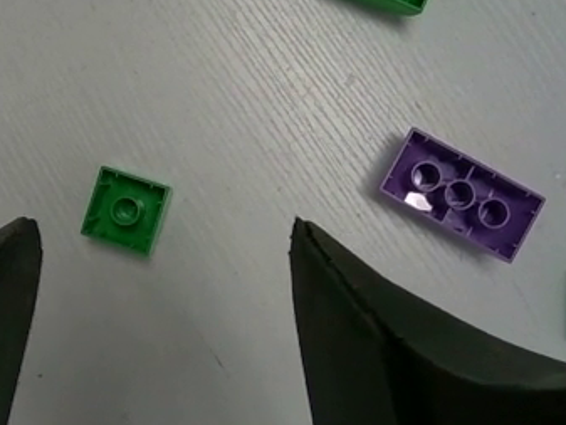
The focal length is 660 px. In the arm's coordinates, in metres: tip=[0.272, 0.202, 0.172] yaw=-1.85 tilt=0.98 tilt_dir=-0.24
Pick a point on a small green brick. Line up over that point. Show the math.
Small green brick: pixel (126, 212)
Where the gripper would land: (197, 230)
Error right in the picture ≈ -0.031 m
Error up in the picture ≈ 0.008 m
Picture right, in the arm's axes = (cos(yaw), sin(yaw)) = (cos(-1.85), sin(-1.85)) = (-0.276, -0.961)
Picture up, in the arm's axes = (-sin(yaw), cos(yaw)) = (0.961, -0.276)
Move = error right * picture right + error up * picture up = -0.031 * (-0.276, -0.961) + 0.008 * (0.961, -0.276) = (0.016, 0.028) m
Target = tip + move = (0.272, 0.202) + (0.016, 0.028) = (0.288, 0.230) m
Length of the move = sqrt(0.016^2 + 0.028^2) = 0.032 m
Lined up already (within 0.02 m)? 0.032 >= 0.02, so no
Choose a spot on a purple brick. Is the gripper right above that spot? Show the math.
Purple brick: pixel (461, 194)
Where the gripper would land: (197, 230)
Error right in the picture ≈ 0.115 m
Error up in the picture ≈ 0.016 m
Picture right, in the arm's axes = (cos(yaw), sin(yaw)) = (cos(-1.85), sin(-1.85)) = (-0.276, -0.961)
Picture up, in the arm's axes = (-sin(yaw), cos(yaw)) = (0.961, -0.276)
Move = error right * picture right + error up * picture up = 0.115 * (-0.276, -0.961) + 0.016 * (0.961, -0.276) = (-0.016, -0.115) m
Target = tip + move = (0.272, 0.202) + (-0.016, -0.115) = (0.256, 0.087) m
Length of the move = sqrt((-0.016)^2 + (-0.115)^2) = 0.116 m
Lined up (within 0.02 m)? 0.116 >= 0.02, so no
